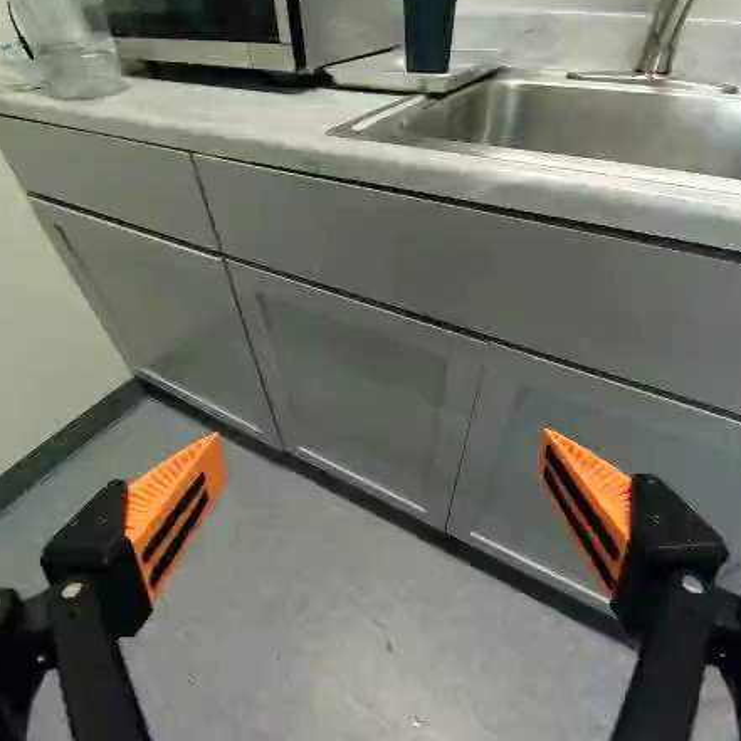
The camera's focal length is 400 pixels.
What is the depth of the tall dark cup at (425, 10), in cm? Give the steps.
Actual size: about 7.9 cm
Opposite edges: (404, 10), (454, 10)
Size in the image = 454 - 404 = 50 px
Depth = focal length * actual size / size in the image = 400 * 7.9 / 50 = 63.2 cm
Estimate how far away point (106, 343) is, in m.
1.243
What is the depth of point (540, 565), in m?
0.831
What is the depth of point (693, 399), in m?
0.431
